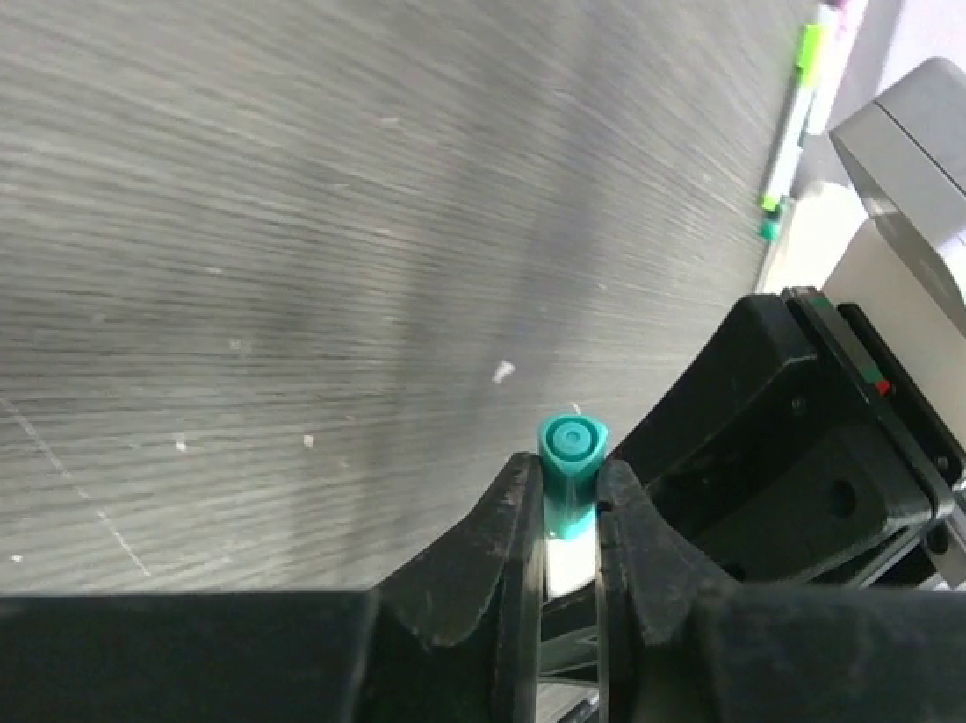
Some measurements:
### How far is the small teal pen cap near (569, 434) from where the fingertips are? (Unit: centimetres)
1.6 centimetres

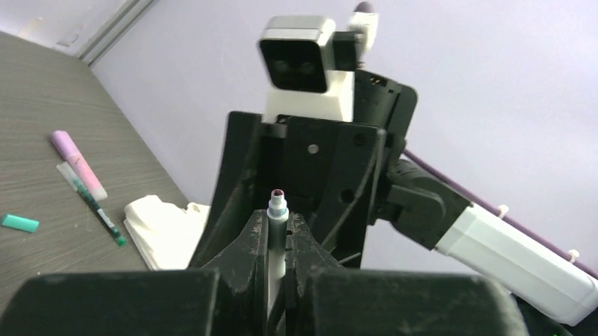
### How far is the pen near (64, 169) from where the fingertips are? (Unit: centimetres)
42.2 centimetres

